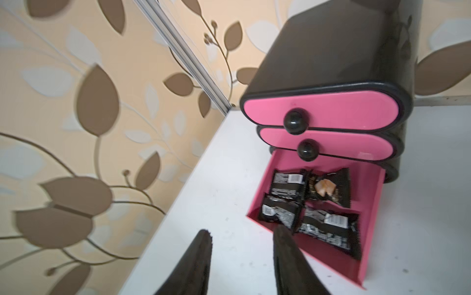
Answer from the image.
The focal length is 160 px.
- If y counts upward from the bottom of the image, does max(y of the black cookie packet at pixel 327,186, y of the round black knob at pixel 296,118) equal the y of the black cookie packet at pixel 327,186?
- No.
- Suppose the photo is turned upside down. Does the round black knob at pixel 296,118 end up nearer the top than the black cookie packet at pixel 327,186?
- No.
- Is 'go left' good advice for getting the gripper to the black cookie packet at pixel 327,186, judging by the camera view?
- No.
